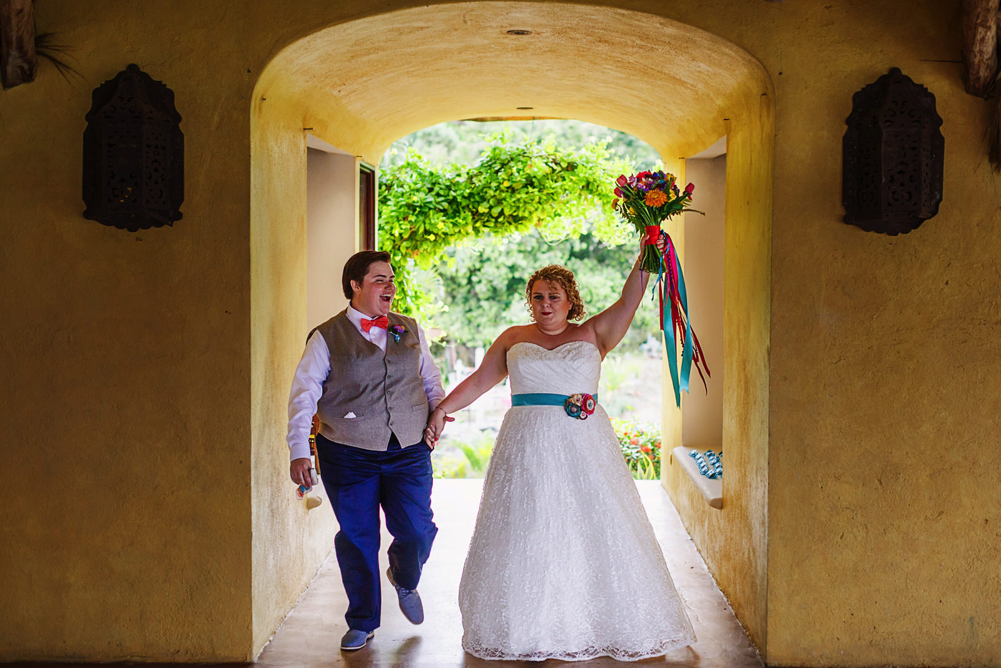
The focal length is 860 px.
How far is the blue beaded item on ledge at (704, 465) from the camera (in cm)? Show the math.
Edge pixels: (689, 455), (722, 455)
True span ≈ 20.7 cm
Apparent span = 722 - 689 = 33 px
Depth = focal length * true span / apparent span = 860 * 20.7 / 33 = 539.5 cm
